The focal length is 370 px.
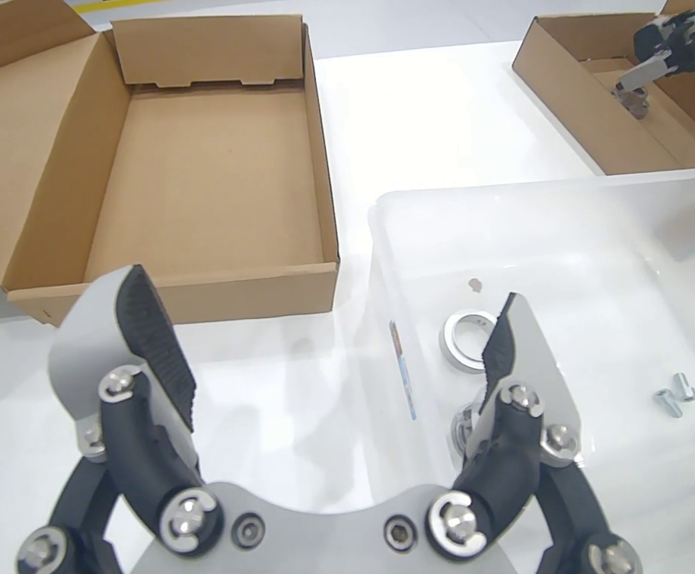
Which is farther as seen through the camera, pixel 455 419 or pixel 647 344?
pixel 647 344

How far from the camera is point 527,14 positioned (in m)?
1.51

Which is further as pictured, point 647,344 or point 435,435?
point 647,344

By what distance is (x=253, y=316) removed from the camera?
0.899 feet

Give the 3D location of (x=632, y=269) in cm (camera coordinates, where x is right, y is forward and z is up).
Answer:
(25.6, 34.7, 1.6)

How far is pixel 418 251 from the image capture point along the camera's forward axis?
11.69 inches

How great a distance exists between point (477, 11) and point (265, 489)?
1.88 meters

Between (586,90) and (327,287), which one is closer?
(327,287)

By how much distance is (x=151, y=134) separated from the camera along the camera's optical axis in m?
0.36

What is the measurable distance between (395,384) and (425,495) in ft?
0.65

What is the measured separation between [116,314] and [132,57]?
40.8 centimetres

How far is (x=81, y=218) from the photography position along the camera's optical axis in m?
0.28

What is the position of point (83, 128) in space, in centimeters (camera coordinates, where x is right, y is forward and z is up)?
(-24.0, 29.7, 14.6)

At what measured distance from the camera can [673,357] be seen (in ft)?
1.02

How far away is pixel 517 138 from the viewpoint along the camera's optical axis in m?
0.41

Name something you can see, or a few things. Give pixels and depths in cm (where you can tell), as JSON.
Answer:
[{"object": "metal ring", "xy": [470, 341]}, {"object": "cardboard box", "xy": [205, 180], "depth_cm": 33.6}, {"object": "clear plastic bin", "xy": [380, 208]}]

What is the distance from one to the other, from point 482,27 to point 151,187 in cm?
160.9

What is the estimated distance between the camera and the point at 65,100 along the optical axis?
0.926ft
